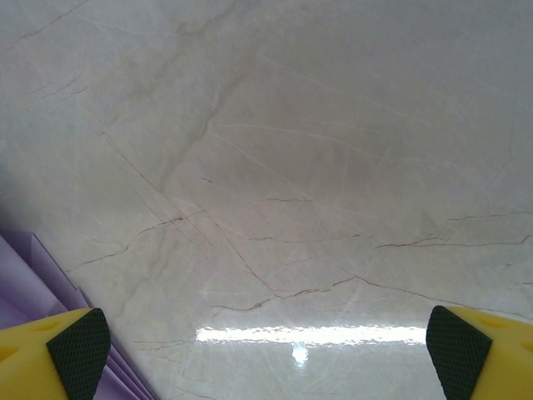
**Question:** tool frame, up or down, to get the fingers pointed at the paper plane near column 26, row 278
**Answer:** down

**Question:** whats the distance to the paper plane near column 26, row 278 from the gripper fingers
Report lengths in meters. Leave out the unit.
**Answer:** 0.166

